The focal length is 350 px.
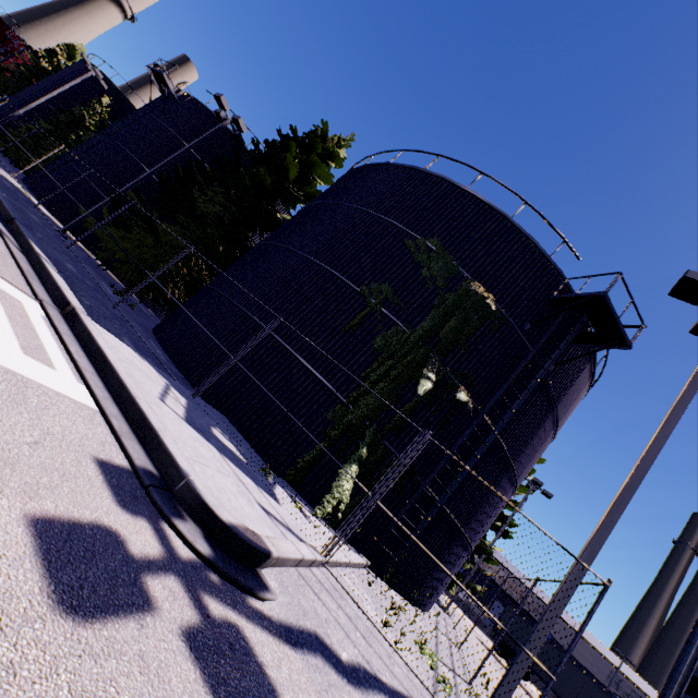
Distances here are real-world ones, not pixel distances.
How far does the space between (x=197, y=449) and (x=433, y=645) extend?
8516 millimetres

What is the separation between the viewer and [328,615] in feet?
15.1

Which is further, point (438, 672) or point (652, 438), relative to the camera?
point (438, 672)

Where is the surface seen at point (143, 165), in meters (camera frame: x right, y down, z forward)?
(-13.30, -11.89, 22.58)

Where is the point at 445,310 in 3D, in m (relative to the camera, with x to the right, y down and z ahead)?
(3.26, -1.31, 11.80)

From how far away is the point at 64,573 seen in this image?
2.05 metres

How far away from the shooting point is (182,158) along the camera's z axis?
23109 millimetres

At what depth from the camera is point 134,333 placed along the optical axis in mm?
10320

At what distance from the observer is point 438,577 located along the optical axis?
1252 cm

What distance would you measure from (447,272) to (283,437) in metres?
7.78

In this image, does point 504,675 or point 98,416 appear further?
point 504,675

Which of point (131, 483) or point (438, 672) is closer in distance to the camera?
point (131, 483)

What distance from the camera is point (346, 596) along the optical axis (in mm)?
6062

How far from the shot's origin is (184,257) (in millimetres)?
18141

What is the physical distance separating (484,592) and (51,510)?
65.6 meters

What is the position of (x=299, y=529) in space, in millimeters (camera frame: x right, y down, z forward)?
(-921, 3350, 6477)

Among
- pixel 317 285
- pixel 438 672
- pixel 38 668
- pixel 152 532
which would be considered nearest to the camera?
pixel 38 668

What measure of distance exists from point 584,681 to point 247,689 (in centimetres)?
3326

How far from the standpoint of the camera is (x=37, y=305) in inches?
219

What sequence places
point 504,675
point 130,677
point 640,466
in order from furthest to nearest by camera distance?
point 640,466 > point 504,675 > point 130,677

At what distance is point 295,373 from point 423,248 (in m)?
6.37

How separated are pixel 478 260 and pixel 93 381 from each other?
11.8 meters

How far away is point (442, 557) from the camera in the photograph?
12125 millimetres
